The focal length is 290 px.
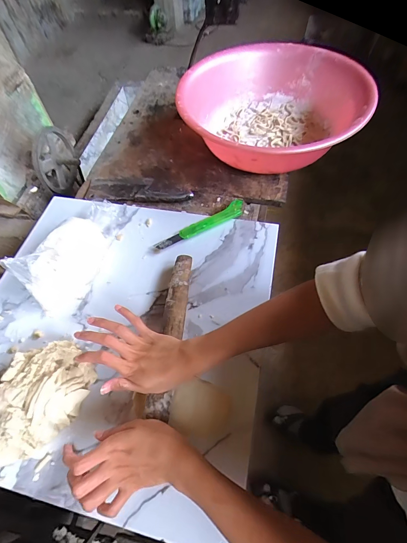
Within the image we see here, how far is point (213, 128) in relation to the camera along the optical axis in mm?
730

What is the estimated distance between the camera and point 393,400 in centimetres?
41.2

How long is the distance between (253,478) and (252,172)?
1034 millimetres

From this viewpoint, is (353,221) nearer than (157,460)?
No

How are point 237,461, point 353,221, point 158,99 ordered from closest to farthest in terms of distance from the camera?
point 237,461 → point 158,99 → point 353,221

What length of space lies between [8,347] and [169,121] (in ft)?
2.12

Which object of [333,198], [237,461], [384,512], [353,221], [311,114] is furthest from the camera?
[353,221]

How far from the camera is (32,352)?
16.98 inches

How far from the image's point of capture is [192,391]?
1.339 feet

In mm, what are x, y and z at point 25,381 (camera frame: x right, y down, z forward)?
(-241, 148, 387)

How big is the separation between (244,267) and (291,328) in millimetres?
170

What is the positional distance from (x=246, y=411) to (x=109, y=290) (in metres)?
0.30

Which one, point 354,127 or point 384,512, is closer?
point 354,127

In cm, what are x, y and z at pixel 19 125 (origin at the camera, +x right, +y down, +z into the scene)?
(-56.3, -44.8, 87.8)

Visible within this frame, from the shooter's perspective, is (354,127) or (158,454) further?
(354,127)

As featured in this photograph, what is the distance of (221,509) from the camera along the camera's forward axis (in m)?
0.28

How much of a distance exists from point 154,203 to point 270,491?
3.387 feet

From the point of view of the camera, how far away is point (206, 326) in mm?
464

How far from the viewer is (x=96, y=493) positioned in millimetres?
314

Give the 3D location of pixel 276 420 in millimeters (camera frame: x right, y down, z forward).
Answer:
(278, 567, 1092)

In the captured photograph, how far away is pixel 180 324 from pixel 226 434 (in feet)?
0.53

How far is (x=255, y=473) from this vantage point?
103.0 centimetres

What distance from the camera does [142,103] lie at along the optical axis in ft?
2.73
